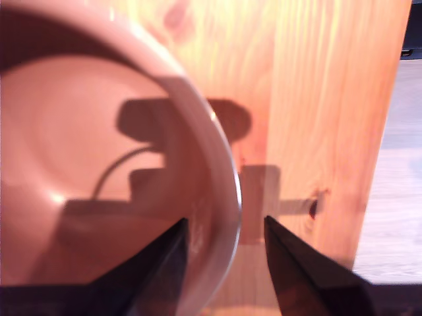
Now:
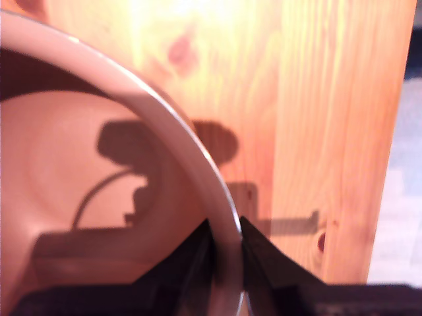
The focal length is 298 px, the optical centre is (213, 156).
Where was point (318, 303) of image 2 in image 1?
on the gripper
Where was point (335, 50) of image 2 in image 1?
[333, 17]
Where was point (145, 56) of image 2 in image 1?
[142, 22]
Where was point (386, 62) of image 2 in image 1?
[384, 30]
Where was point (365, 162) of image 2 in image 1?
[359, 132]
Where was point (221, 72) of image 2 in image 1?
[216, 38]
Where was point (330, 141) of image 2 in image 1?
[325, 110]
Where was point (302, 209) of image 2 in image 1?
[295, 176]
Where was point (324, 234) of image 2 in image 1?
[315, 202]
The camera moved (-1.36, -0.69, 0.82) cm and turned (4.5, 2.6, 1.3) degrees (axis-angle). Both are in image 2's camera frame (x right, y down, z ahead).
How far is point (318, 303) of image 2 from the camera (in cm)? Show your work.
In image 1: it moves with the camera, so can't triangulate
Depth ≈ 5.3 cm
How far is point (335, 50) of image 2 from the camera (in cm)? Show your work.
In image 1: (333, 17)
Lens distortion: small
Corrected for the turn = (333, 17) rotated by (-4.5, -2.6, -1.3) degrees = (311, 44)
Disparity in x = 311 − 335 = -24 px
Pixels from centre = 311 − 213 = 98 px
Depth = (focal length × move right − pixels from centre × move ahead) ÷ disparity = (298 × (-1.36) − 98 × 0.82) ÷ (-24) = (-405.28 − 80.36) ÷ (-24) = -485.64 ÷ (-24) = 20.2 cm
